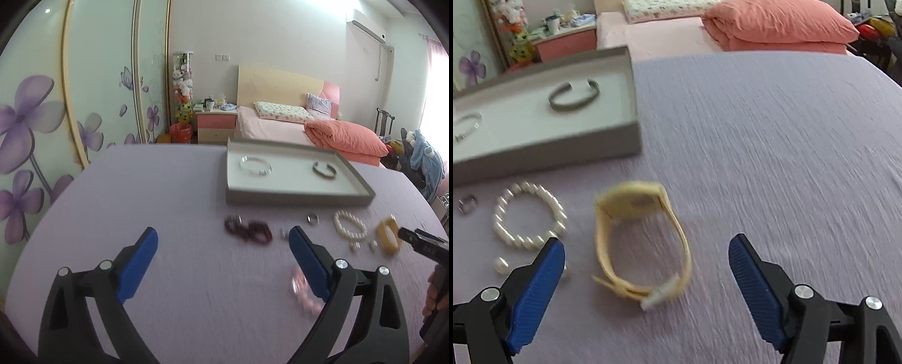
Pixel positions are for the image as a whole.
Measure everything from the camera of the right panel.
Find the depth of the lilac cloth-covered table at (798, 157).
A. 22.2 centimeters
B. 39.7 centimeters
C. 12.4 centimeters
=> A
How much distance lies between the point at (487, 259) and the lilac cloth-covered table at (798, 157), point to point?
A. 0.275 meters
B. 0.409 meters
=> A
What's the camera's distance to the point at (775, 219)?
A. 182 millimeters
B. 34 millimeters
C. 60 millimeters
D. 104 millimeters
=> A
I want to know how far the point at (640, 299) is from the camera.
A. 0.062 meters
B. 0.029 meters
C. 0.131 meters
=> C
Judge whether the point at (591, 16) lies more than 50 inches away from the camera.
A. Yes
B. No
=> A
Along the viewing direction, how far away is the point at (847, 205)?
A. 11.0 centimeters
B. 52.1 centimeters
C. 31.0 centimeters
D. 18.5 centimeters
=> D
